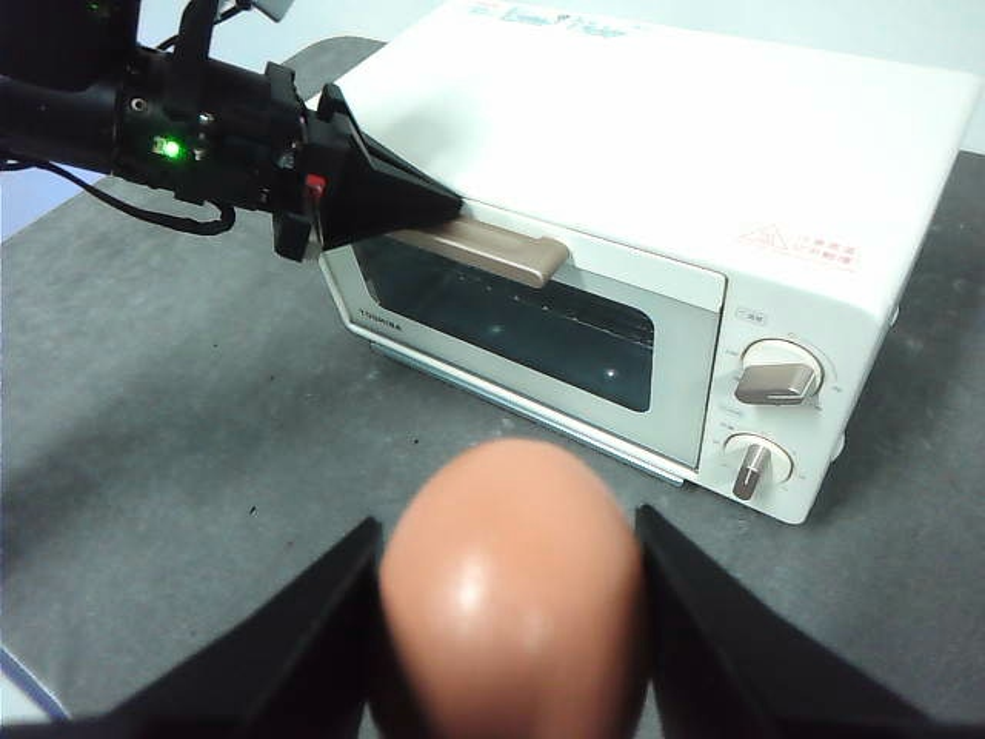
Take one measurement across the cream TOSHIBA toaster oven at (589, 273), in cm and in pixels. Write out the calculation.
Physical size: about 27.1 cm
Edges: (535, 419), (680, 30)
Apparent size = sqrt((680 - 535)^2 + (419 - 30)^2) = 415 px
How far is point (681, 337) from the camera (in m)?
0.354
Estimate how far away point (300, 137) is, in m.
0.324
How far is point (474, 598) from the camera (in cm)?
8.8
